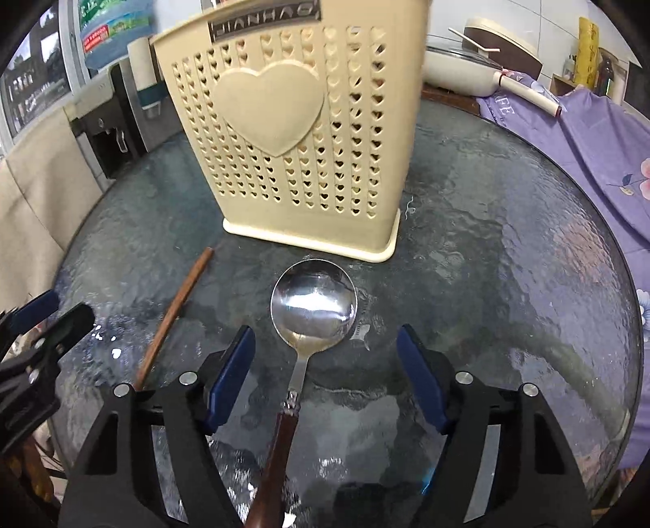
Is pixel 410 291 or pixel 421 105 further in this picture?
pixel 421 105

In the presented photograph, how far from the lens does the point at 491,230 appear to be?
0.178 meters

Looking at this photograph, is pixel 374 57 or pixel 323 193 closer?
pixel 374 57

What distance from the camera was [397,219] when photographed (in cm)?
18.0

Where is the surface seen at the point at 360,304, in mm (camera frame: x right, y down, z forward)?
(21, 25, 145)

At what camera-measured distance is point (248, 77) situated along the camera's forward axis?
0.279 ft

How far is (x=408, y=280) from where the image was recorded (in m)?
0.153

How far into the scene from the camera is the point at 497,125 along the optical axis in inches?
13.93

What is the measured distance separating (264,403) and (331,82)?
0.152 metres

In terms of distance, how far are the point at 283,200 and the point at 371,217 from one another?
54 millimetres

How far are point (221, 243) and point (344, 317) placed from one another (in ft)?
0.381

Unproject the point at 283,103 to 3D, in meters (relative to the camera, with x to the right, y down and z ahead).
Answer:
(-0.018, -0.070, 0.093)

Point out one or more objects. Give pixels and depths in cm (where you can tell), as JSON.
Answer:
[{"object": "glass table", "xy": [508, 260]}, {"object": "spoon", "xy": [312, 309], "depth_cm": 12.5}, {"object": "cream holder", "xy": [301, 133], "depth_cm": 10.5}]

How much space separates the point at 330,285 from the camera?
128 millimetres

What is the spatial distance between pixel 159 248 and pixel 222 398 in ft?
0.560

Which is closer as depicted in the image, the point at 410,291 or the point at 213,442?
the point at 213,442

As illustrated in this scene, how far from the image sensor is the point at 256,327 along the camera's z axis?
139 millimetres

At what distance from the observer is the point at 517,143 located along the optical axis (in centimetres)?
30.8
